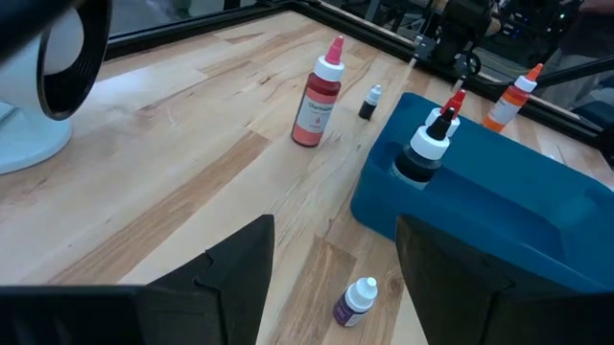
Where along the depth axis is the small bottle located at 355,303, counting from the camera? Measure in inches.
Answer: 7.8 inches
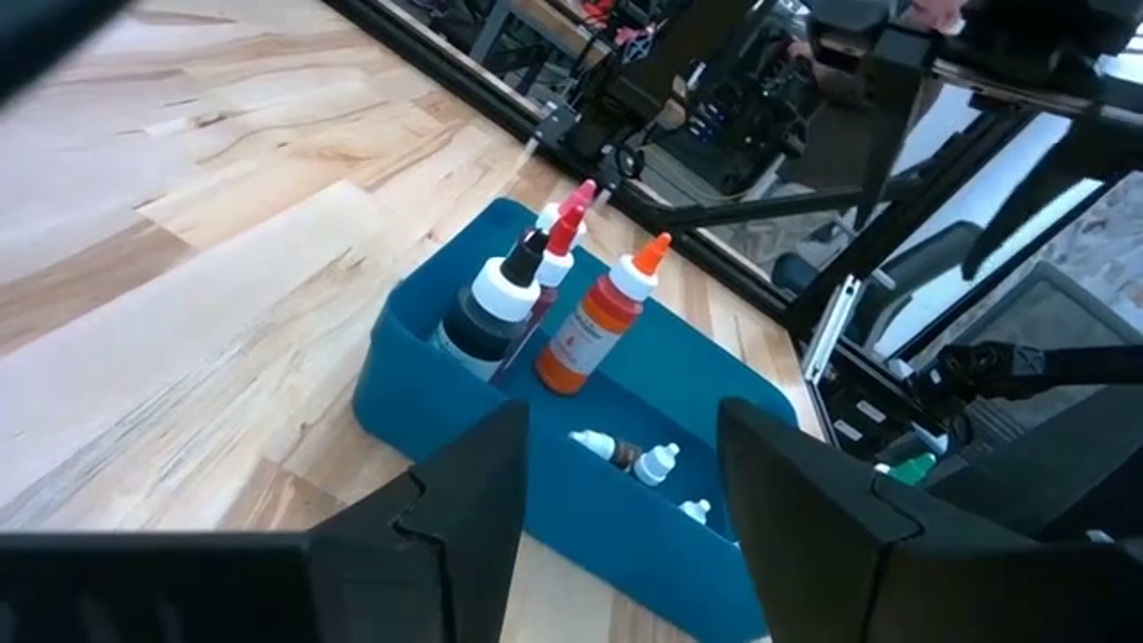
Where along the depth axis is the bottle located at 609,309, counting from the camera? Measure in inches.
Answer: 13.5 inches
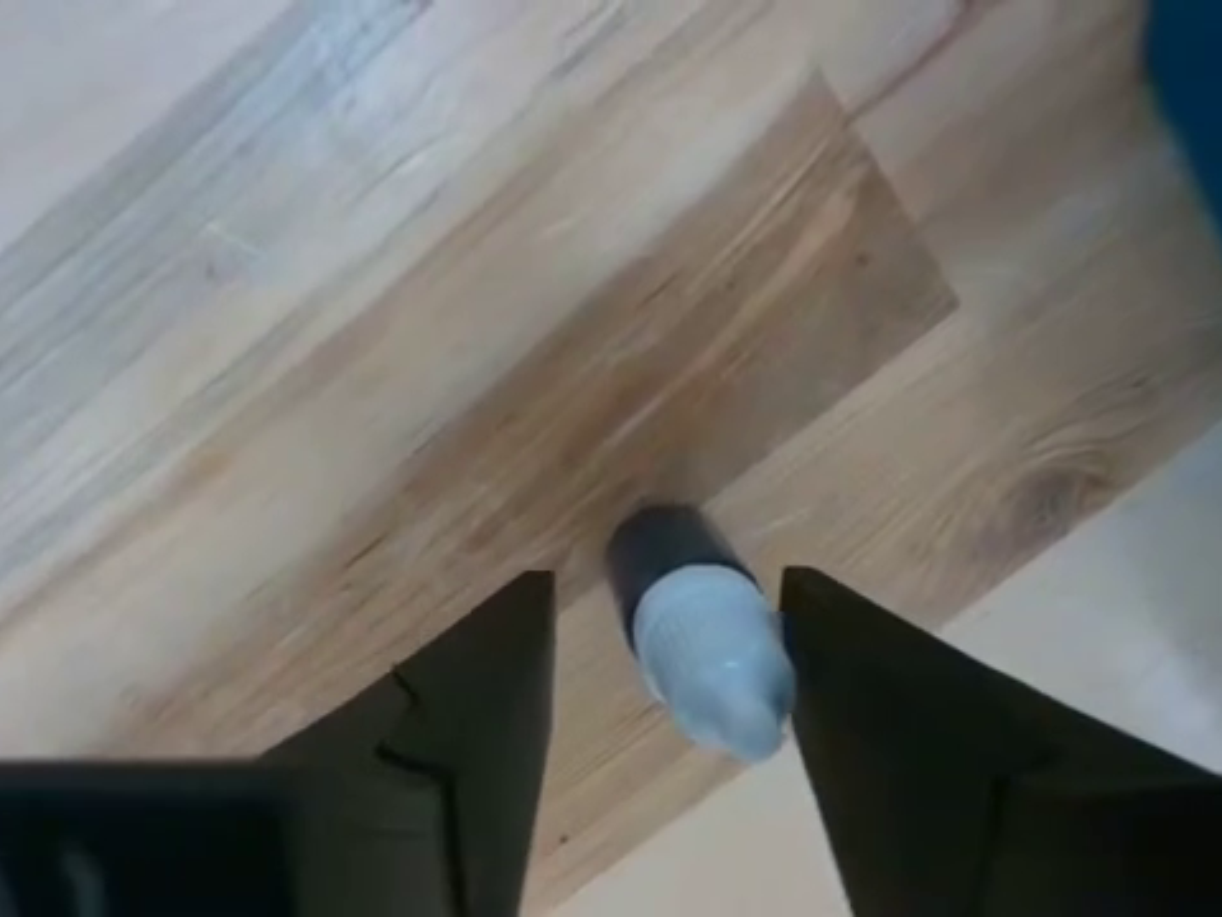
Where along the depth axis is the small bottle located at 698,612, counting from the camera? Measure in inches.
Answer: 3.8 inches
